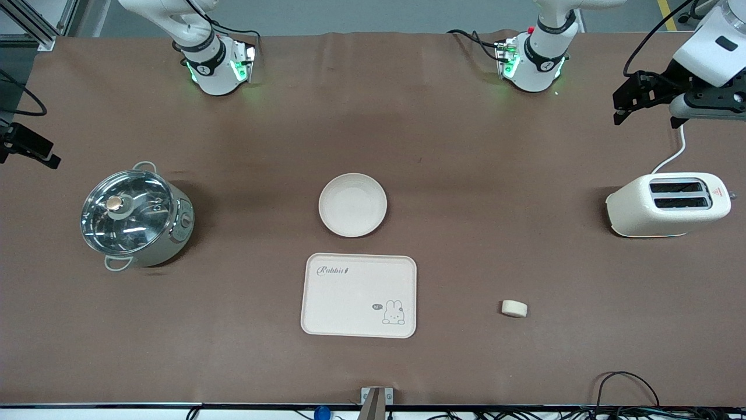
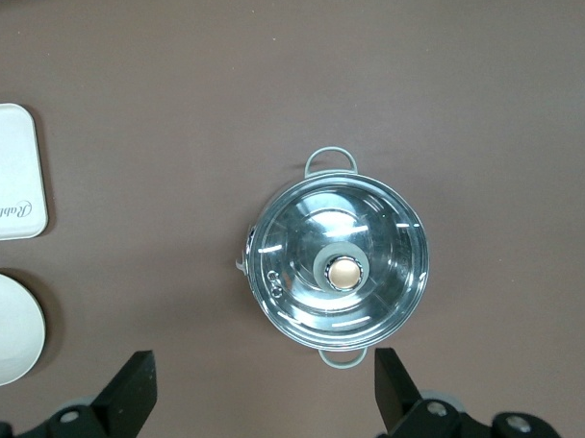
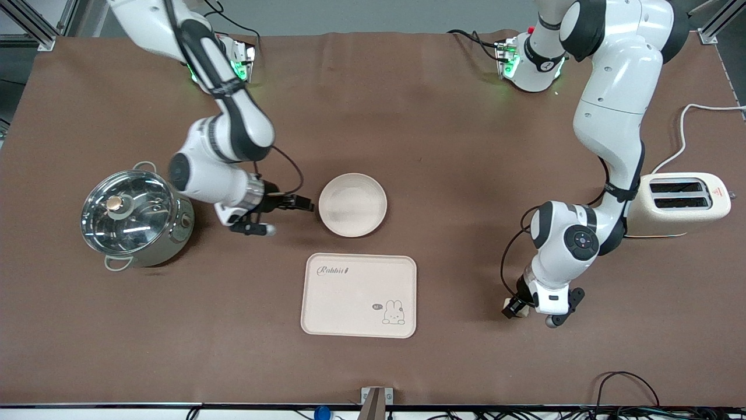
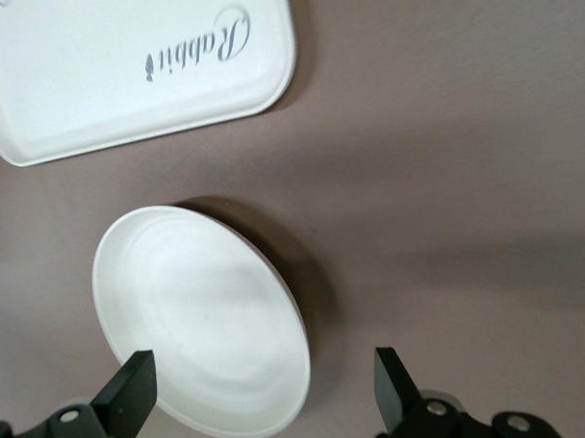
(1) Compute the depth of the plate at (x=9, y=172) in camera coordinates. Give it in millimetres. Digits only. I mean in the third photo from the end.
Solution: 611
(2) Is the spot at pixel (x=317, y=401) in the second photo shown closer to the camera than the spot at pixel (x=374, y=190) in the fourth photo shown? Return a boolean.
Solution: false
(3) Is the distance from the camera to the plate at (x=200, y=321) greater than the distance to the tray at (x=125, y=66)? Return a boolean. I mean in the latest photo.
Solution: true
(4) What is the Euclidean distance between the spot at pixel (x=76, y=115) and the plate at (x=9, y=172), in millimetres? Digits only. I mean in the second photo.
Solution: 148
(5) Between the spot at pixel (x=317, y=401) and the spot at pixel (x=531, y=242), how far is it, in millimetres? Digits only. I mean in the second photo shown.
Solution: 456
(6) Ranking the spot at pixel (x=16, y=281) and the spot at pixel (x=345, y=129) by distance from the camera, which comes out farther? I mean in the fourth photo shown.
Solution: spot at pixel (x=16, y=281)
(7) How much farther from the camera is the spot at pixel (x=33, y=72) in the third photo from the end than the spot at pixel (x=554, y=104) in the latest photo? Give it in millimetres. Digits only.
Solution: 433
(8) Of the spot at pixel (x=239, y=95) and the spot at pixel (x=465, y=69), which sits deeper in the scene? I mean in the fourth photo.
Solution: spot at pixel (x=239, y=95)
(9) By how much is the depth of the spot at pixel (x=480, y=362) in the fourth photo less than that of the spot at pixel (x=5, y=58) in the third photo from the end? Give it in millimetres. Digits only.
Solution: 381
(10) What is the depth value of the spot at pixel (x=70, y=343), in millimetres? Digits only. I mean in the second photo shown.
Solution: 638
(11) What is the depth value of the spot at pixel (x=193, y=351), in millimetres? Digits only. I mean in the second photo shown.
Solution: 639
